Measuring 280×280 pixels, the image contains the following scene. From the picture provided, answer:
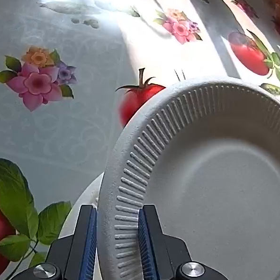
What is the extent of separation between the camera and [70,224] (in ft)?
0.537

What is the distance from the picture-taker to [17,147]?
0.172m

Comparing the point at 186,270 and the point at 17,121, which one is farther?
the point at 17,121

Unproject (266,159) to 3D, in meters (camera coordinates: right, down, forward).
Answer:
(0.084, 0.013, 0.180)

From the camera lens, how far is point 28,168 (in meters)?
0.170

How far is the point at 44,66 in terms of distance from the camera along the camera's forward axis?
0.206 meters

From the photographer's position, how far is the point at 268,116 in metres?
0.177

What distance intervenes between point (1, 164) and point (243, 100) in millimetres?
153

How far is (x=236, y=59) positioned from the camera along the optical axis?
316mm

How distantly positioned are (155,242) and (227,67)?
0.252 metres

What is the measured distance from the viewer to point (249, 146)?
0.579 ft

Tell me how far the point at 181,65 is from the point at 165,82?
3.3 cm

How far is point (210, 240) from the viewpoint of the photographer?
0.487 ft

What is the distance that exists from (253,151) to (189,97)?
6.0 cm

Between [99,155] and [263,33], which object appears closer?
[99,155]

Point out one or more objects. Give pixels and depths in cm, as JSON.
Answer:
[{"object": "white ribbed paper plate", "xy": [231, 183], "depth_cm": 16.4}]

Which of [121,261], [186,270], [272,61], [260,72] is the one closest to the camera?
[186,270]

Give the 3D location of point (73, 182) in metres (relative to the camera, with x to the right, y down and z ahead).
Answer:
(-0.042, 0.027, 0.179)
